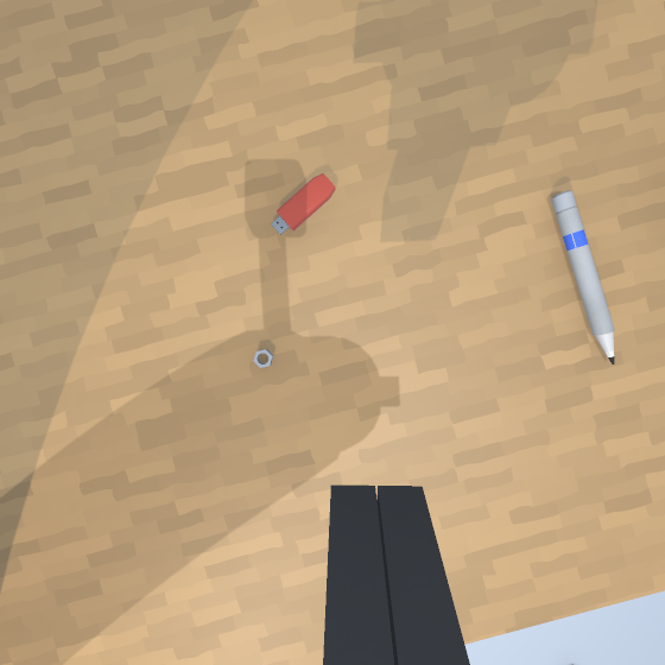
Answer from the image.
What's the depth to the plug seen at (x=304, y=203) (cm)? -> 20.3
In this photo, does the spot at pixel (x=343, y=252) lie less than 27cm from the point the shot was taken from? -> Yes.
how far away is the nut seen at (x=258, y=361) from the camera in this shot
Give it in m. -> 0.208
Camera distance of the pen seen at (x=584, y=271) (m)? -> 0.202
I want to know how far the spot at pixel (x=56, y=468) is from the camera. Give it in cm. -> 21.4
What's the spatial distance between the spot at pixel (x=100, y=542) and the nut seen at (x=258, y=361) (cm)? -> 14.3
